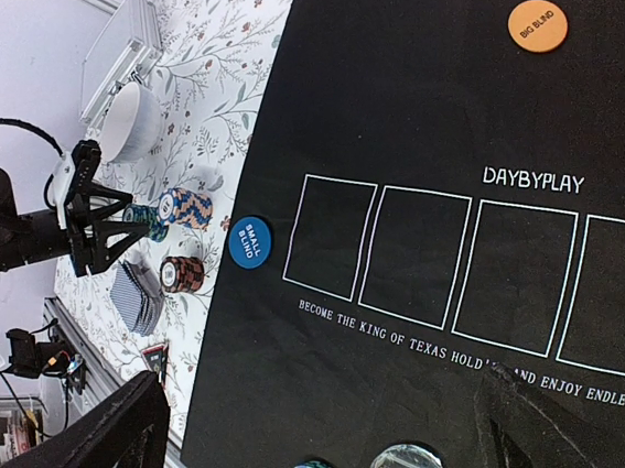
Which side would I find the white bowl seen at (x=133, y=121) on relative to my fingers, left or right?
I'd say left.
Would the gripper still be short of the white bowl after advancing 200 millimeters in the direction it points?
Yes
